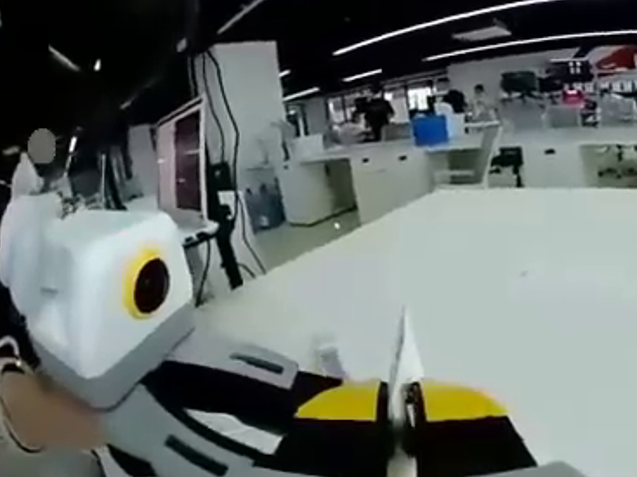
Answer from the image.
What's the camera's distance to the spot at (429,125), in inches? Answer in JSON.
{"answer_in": 112.1}
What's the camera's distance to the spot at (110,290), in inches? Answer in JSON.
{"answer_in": 4.5}
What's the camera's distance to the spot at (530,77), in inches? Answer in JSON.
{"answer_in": 153.9}
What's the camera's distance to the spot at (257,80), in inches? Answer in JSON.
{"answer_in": 174.2}
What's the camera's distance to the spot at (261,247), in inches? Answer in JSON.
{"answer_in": 142.8}
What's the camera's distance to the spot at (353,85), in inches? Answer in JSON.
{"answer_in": 201.5}
